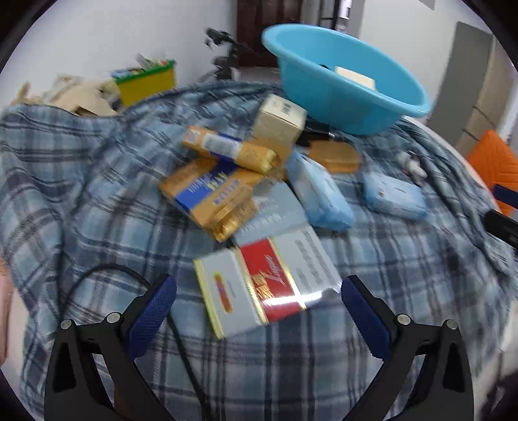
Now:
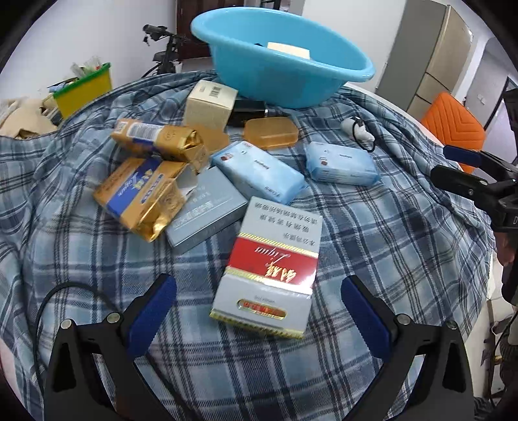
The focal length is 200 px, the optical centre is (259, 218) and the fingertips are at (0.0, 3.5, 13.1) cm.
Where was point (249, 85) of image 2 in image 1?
[314, 106]
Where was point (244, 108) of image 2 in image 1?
[310, 129]
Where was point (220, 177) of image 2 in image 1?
[289, 192]
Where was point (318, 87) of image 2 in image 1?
[379, 117]
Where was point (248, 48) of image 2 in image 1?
[318, 70]
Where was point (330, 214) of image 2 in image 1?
[379, 244]
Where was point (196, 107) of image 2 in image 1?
[268, 121]
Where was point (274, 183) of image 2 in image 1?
[337, 206]
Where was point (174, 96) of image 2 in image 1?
[245, 106]
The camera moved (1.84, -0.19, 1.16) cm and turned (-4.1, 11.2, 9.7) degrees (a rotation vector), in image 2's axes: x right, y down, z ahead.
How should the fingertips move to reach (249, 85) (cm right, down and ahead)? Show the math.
In image 1: (314, 106)
Lens distortion: too large to triangulate
Depth by eye ≈ 23.8 cm
Right of the camera ≈ -1.3 cm
Down from the camera ≈ -19.0 cm
From the fingertips = (right, down, depth) - fingertips = (-1.3, -19.0, 23.8) - (0.0, 3.5, 13.1) = (-1.3, -22.5, 10.7) cm
If I closed now, would that point be between the fingertips? no
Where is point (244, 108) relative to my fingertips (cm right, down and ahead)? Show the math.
In image 1: (310, 129)
Lens distortion: too large to triangulate
Depth by eye ≈ 21.4 cm
Right of the camera ≈ -1.8 cm
Down from the camera ≈ -13.3 cm
From the fingertips = (right, down, depth) - fingertips = (-1.8, -13.3, 21.4) - (0.0, 3.5, 13.1) = (-1.8, -16.8, 8.3) cm
If I closed now, would that point be between the fingertips? no
